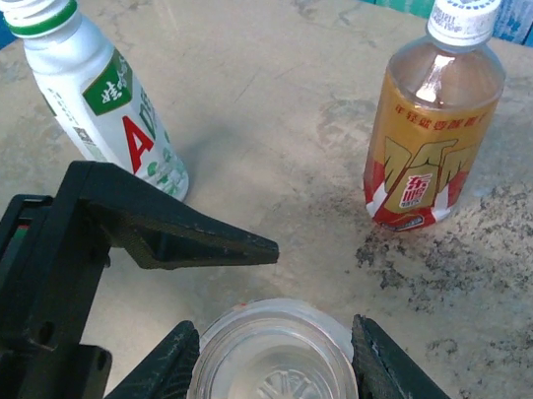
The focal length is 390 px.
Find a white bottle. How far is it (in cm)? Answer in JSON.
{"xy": [95, 95], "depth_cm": 24.6}
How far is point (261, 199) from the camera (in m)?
0.357
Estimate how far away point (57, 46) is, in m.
0.221
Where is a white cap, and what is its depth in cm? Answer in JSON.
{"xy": [466, 4], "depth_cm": 18.0}
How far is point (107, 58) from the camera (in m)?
0.243
